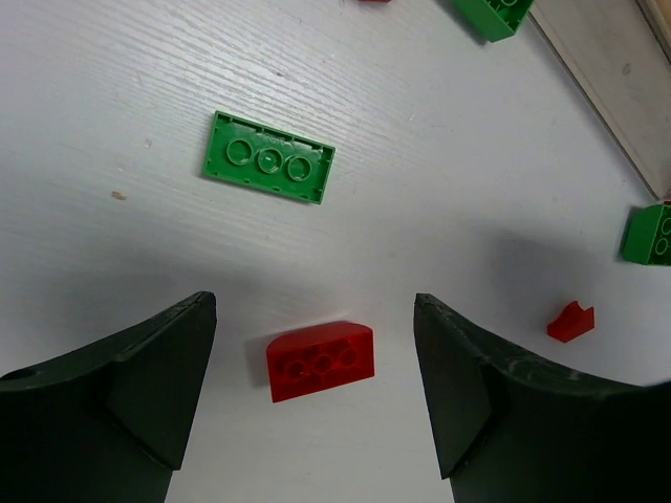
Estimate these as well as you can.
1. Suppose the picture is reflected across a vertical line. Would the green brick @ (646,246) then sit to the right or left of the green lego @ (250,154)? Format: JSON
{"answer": "left"}
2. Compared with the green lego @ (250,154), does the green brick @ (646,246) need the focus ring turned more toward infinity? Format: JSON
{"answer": "yes"}
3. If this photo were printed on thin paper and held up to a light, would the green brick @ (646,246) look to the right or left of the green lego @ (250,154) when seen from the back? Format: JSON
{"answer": "left"}
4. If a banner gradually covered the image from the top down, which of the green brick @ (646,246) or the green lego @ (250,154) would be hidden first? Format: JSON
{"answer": "the green lego"}
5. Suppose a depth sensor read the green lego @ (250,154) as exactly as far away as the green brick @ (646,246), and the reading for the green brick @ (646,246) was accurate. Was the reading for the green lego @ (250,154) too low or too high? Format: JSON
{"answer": "too high"}
